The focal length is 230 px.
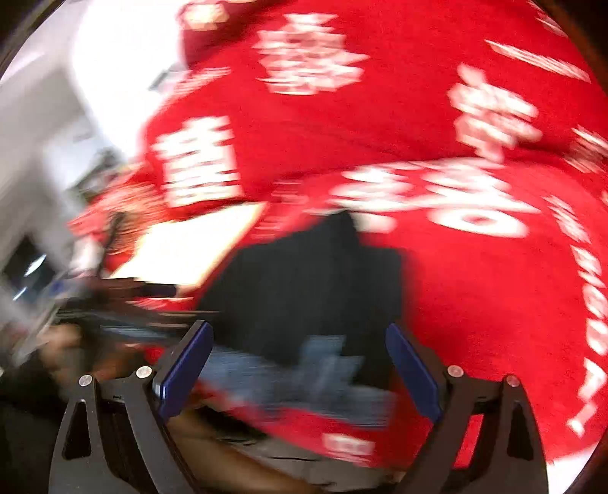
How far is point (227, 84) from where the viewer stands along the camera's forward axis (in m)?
0.53

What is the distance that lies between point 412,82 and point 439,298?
43.3cm

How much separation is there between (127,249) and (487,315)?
3.380ft

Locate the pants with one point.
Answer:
(304, 288)

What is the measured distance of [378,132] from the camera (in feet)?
1.41

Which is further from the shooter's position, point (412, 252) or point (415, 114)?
point (415, 114)

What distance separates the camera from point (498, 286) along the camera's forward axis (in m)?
0.17

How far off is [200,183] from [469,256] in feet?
2.60

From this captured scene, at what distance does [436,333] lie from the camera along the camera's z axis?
18.0 centimetres

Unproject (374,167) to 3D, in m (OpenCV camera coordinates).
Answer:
(0.176, -0.211, 0.495)

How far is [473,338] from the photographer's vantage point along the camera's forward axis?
0.15 m

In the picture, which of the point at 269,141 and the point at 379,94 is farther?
the point at 269,141

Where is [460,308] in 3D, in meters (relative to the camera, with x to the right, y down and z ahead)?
(0.154, 0.047, 0.181)

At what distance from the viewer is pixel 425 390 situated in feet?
0.22

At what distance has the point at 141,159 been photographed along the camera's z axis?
33.56 inches

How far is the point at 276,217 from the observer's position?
1.826 feet

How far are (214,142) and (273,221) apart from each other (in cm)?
36.6

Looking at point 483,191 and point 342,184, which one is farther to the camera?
point 342,184
